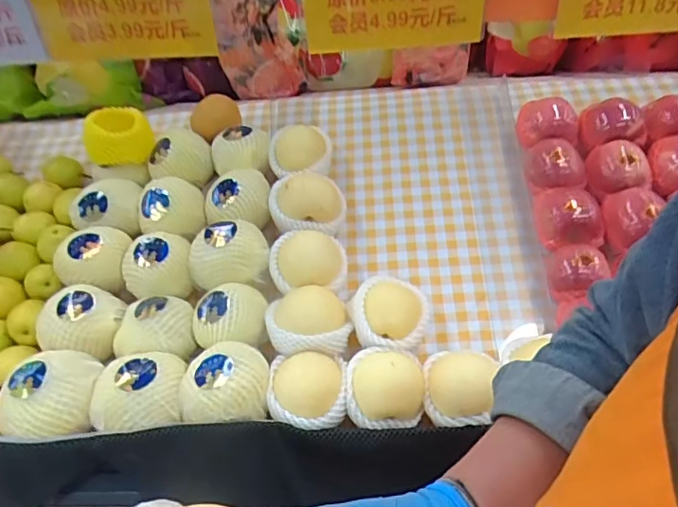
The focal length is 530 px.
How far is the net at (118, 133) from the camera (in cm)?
88.3
